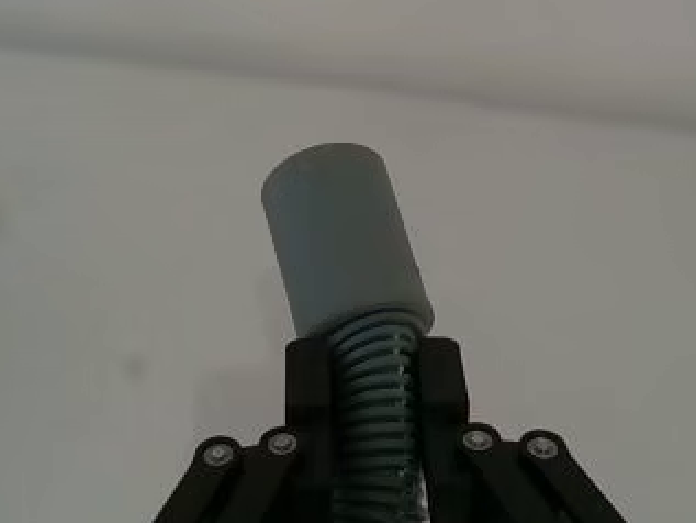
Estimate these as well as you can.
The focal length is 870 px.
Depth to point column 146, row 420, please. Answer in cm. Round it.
28 cm
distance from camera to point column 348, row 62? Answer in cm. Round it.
37 cm
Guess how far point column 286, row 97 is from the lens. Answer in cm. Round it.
38 cm
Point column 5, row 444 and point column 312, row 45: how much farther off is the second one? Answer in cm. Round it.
10 cm
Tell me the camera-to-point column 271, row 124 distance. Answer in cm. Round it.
37 cm
